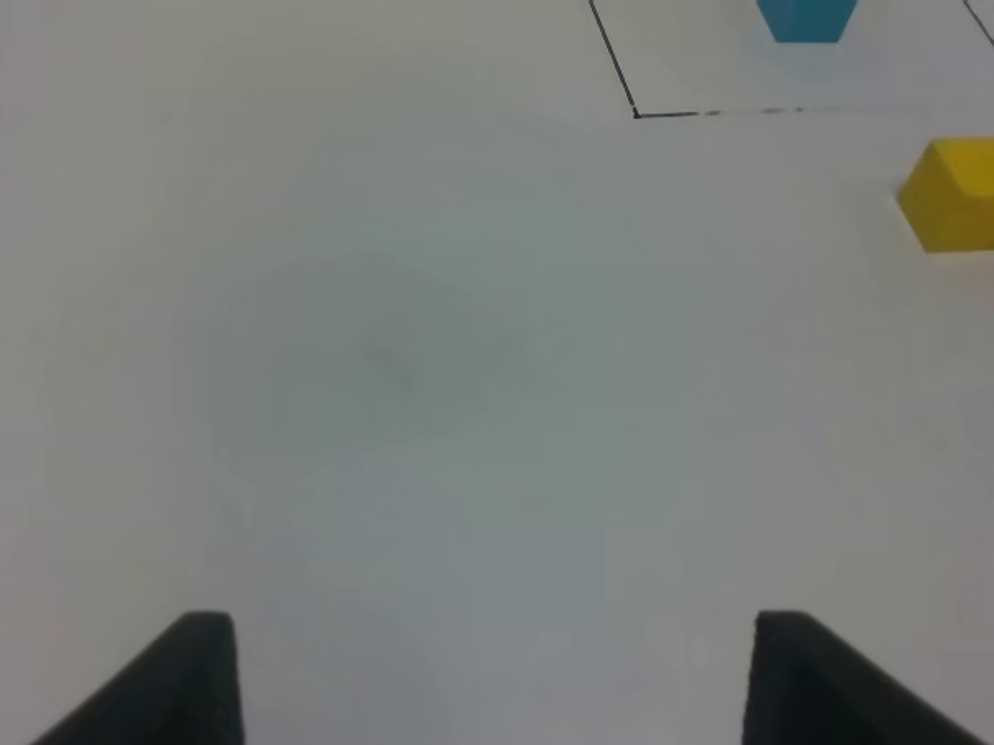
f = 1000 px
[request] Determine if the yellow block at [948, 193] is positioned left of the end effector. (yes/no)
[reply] No
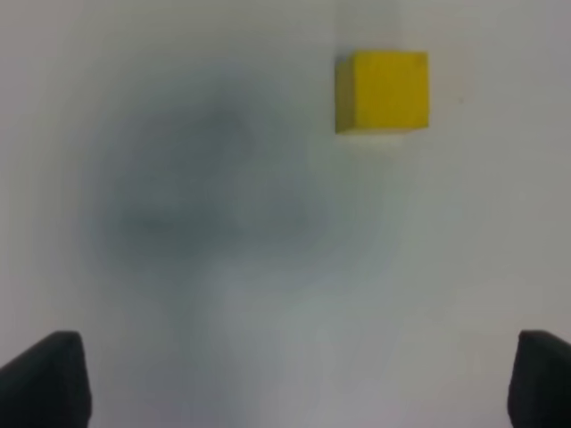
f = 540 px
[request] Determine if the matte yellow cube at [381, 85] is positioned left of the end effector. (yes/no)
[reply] No
